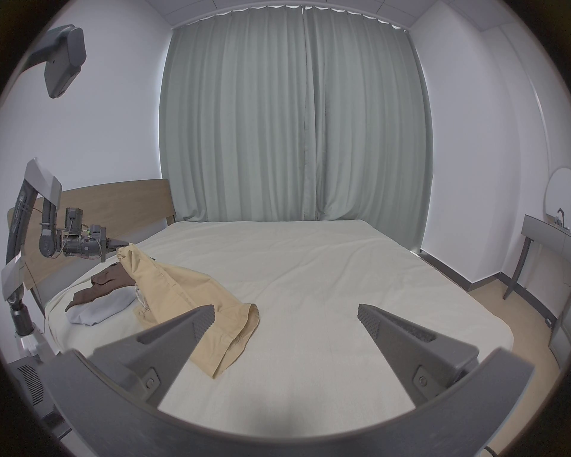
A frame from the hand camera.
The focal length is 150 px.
The scene depth at point (362,164) is 1.3 meters.
From the viewpoint of this photo, point (323,108) is 1.1 meters away.
The camera is separated from point (298,88) by 1.1 meters.
In this image, the depth of point (390,185) is roughly 1.3 meters.
Point (390,185) and point (370,137) are 0.5 meters apart.
Along the camera's viewing axis, point (312,201) is 1.4 meters out.
Point (370,137) appears at a camera distance of 1.2 meters.
